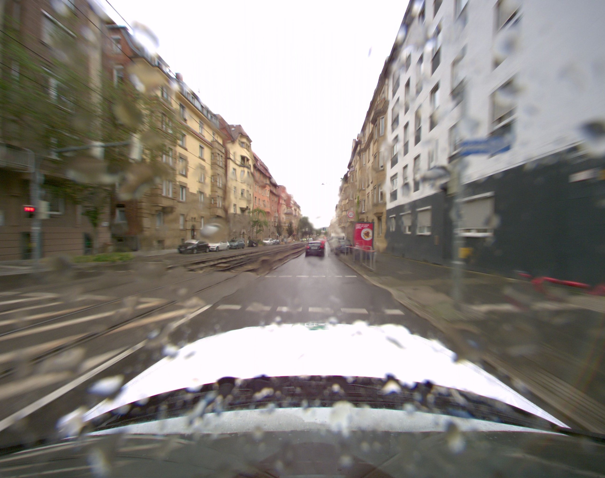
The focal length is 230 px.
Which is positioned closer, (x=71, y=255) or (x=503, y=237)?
(x=503, y=237)

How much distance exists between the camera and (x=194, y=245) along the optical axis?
71.8 feet

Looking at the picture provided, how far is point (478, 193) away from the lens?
8360mm

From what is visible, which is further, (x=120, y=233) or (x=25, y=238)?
(x=120, y=233)

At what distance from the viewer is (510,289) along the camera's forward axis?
17.9 ft

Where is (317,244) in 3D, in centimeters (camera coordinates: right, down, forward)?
(89, 56, 1960)

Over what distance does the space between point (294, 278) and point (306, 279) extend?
0.52 meters

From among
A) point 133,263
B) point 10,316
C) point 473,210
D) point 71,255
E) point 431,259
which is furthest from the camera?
point 133,263

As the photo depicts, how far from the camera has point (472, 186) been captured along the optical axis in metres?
8.73

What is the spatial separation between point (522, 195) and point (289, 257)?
554 inches

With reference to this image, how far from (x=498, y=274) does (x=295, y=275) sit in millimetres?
6953

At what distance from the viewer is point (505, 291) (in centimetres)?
526

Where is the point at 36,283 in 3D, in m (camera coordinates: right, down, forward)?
(-9.11, 1.51, 7.63)

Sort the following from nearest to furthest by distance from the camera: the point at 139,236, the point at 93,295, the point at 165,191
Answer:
the point at 93,295 → the point at 139,236 → the point at 165,191

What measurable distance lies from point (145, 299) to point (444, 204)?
12.0m

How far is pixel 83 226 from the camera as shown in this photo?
16.3 m

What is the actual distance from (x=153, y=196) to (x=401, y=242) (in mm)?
23257

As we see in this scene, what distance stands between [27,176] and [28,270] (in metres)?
6.07

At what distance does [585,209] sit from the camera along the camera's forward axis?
4.86 metres

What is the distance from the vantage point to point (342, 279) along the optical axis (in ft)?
28.0

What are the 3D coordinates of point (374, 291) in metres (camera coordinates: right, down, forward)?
(1.90, 1.49, 6.31)

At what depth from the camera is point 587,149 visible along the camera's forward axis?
4.84 m

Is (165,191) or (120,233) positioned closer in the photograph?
(120,233)
